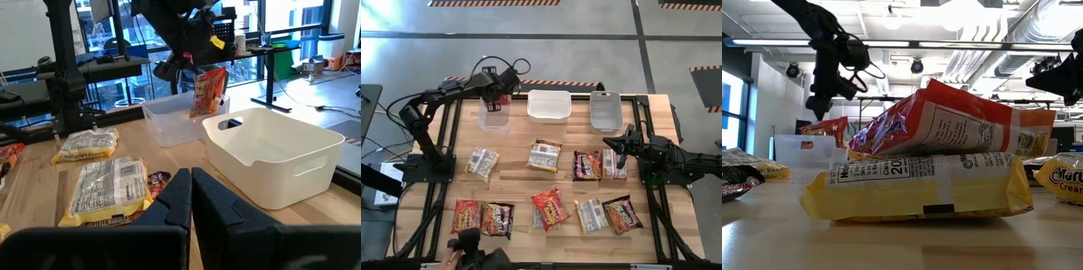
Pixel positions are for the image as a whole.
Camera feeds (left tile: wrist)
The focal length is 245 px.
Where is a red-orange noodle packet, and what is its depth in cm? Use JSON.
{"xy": [208, 91], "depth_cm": 59.0}
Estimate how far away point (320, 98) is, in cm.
331.4
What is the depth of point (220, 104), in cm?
60.7
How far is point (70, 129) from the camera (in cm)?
69.9
